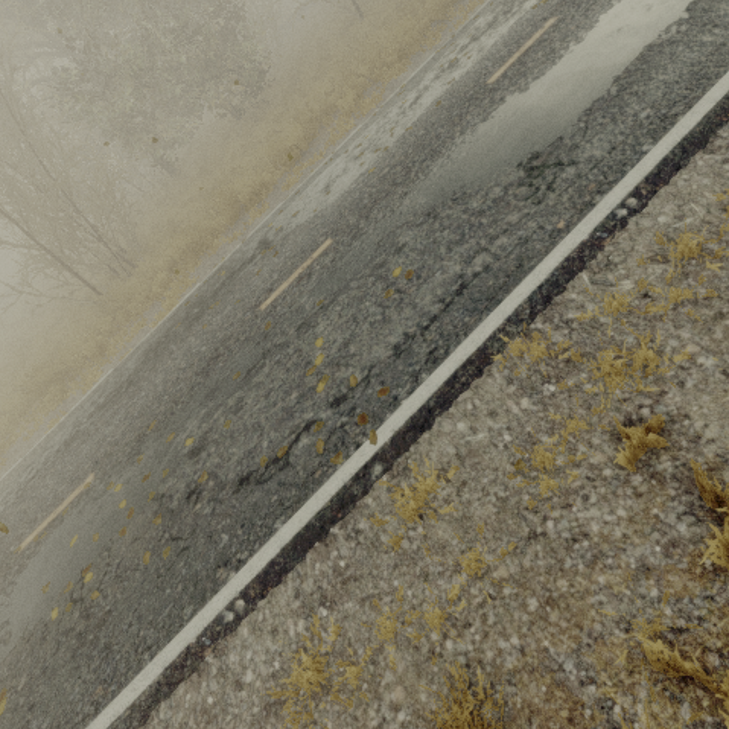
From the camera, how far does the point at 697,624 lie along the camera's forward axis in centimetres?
262

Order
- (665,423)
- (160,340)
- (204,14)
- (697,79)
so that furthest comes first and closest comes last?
(204,14) > (160,340) > (697,79) > (665,423)

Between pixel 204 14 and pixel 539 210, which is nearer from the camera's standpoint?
pixel 539 210

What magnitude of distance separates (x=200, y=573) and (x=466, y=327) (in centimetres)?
344

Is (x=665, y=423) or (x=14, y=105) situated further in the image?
(x=14, y=105)

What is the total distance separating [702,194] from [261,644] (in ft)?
17.1

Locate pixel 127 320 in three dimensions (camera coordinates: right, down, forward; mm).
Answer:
(-6115, -1176, 12296)

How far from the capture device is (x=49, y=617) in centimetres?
575

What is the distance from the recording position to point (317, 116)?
44.2ft

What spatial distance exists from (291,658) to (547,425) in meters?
2.62

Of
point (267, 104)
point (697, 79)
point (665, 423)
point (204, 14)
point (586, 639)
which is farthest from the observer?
point (267, 104)

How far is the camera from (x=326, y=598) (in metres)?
3.98

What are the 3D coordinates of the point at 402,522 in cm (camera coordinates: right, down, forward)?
(29, 123, 398)

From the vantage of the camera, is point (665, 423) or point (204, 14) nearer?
point (665, 423)

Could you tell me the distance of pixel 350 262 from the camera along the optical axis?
21.4ft

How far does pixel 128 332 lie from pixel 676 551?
11875 mm

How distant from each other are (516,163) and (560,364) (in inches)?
114

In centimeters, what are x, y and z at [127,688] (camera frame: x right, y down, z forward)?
(-210, 284, 447)

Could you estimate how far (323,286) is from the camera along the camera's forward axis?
21.5ft

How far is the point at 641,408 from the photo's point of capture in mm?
3396

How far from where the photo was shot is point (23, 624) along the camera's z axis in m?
5.96

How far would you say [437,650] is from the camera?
3.28 meters

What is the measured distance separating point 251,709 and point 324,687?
0.69 metres
